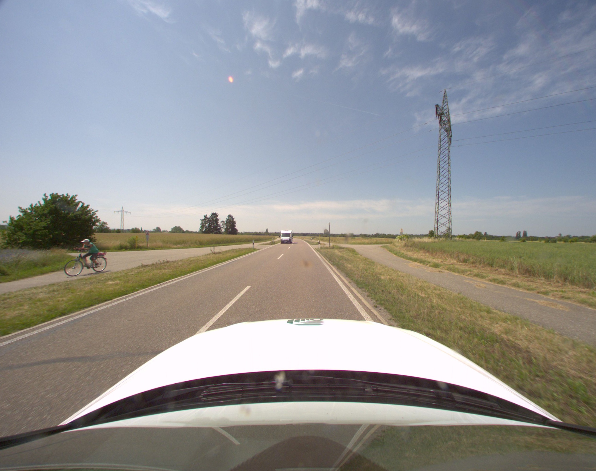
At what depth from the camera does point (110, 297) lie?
5626 mm

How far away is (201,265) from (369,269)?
8.37 m

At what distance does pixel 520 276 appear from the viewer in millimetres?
8634

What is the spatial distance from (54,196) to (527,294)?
132 feet

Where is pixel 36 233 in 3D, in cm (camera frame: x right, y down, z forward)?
(-2796, -8, 2346)

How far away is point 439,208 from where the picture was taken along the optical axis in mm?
41939

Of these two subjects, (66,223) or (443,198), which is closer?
(66,223)

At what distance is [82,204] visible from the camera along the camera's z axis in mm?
27821

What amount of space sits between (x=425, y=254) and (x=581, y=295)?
1064 centimetres

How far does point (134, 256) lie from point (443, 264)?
23.3 m

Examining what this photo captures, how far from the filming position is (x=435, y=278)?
27.4 ft

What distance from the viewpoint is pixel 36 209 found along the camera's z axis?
85.0 ft

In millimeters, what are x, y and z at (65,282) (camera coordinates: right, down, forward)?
(-8147, 1627, 7664)

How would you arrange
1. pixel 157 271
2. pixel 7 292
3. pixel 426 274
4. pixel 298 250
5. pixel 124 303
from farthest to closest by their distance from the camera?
pixel 298 250, pixel 157 271, pixel 426 274, pixel 7 292, pixel 124 303

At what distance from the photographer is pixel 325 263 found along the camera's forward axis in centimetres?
1196

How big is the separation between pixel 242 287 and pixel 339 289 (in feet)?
9.29

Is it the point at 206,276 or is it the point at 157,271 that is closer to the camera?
the point at 206,276

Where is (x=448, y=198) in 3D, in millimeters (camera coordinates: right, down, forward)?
(26990, -6533, 41029)

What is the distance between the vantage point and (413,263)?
13312 mm

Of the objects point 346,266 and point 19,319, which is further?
point 346,266

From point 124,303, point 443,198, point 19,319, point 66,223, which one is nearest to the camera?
point 19,319

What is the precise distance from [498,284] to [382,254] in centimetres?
1157

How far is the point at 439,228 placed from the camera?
42.0 metres
